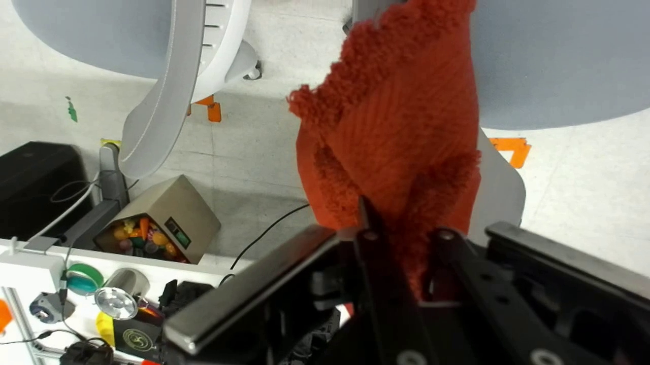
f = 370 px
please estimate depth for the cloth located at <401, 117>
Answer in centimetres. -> 16 centimetres
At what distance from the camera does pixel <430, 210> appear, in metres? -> 0.15 metres
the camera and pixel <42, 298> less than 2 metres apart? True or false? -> True
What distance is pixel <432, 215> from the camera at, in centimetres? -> 15 centimetres
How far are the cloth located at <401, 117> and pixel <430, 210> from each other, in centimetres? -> 4 centimetres
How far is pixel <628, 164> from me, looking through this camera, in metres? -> 1.27 metres
